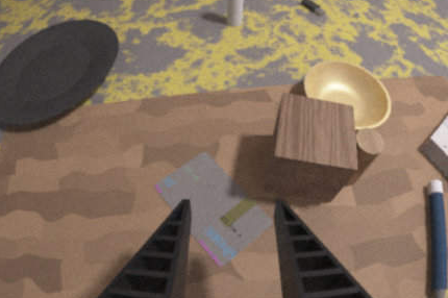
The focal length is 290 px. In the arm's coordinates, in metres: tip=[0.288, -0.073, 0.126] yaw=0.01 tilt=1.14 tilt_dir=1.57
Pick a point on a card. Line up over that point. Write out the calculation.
Card: pixel (215, 207)
Where the gripper would land if lowered straight down: (229, 244)
Error right in the picture ≈ -0.011 m
Error up in the picture ≈ 0.030 m
Picture right, in the arm's axes = (cos(yaw), sin(yaw)) = (cos(0.01), sin(0.01)) = (1.000, 0.010)
Picture up, in the arm's axes = (-sin(yaw), cos(yaw)) = (-0.010, 1.000)
Move = error right × picture right + error up × picture up = -0.011 × (1.000, 0.010) + 0.030 × (-0.010, 1.000) = (-0.011, 0.030) m
New position = tip + move = (0.288, -0.073) + (-0.011, 0.030) = (0.277, -0.043) m
Distance to move = √((-0.011)² + 0.030²) = 0.032 m
Lined up to begin with (within 0.02 m)? 0.032 ≥ 0.02, so no
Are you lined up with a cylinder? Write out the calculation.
Cylinder: pixel (366, 151)
Where the gripper would land if lowered straight down: (229, 244)
Error right in the picture ≈ 0.097 m
Error up in the picture ≈ 0.049 m
Picture right, in the arm's axes = (cos(yaw), sin(yaw)) = (cos(0.01), sin(0.01)) = (1.000, 0.010)
Picture up, in the arm's axes = (-sin(yaw), cos(yaw)) = (-0.010, 1.000)
Move = error right × picture right + error up × picture up = 0.097 × (1.000, 0.010) + 0.049 × (-0.010, 1.000) = (0.097, 0.050) m
New position = tip + move = (0.288, -0.073) + (0.097, 0.050) = (0.385, -0.023) m
Distance to move = √(0.097² + 0.050²) = 0.109 m
Lined up (within 0.02 m)? 0.109 ≥ 0.02, so no
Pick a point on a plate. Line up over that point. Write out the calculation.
Plate: pixel (51, 71)
Where the gripper would land if lowered straight down: (229, 244)
Error right in the picture ≈ -0.219 m
Error up in the picture ≈ 0.187 m
Picture right, in the arm's axes = (cos(yaw), sin(yaw)) = (cos(0.01), sin(0.01)) = (1.000, 0.010)
Picture up, in the arm's axes = (-sin(yaw), cos(yaw)) = (-0.010, 1.000)
Move = error right × picture right + error up × picture up = -0.219 × (1.000, 0.010) + 0.187 × (-0.010, 1.000) = (-0.221, 0.185) m
New position = tip + move = (0.288, -0.073) + (-0.221, 0.185) = (0.067, 0.112) m
Distance to move = √((-0.221)² + 0.185²) = 0.288 m
Lined up to begin with (within 0.02 m)? 0.288 ≥ 0.02, so no
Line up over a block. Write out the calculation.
Block: pixel (312, 148)
Where the gripper would land if lowered straight down: (229, 244)
Error right in the picture ≈ 0.055 m
Error up in the picture ≈ 0.050 m
Picture right, in the arm's axes = (cos(yaw), sin(yaw)) = (cos(0.01), sin(0.01)) = (1.000, 0.010)
Picture up, in the arm's axes = (-sin(yaw), cos(yaw)) = (-0.010, 1.000)
Move = error right × picture right + error up × picture up = 0.055 × (1.000, 0.010) + 0.050 × (-0.010, 1.000) = (0.054, 0.051) m
New position = tip + move = (0.288, -0.073) + (0.054, 0.051) = (0.342, -0.022) m
Distance to move = √(0.054² + 0.051²) = 0.074 m
Lined up to begin with (within 0.02 m)? 0.074 ≥ 0.02, so no
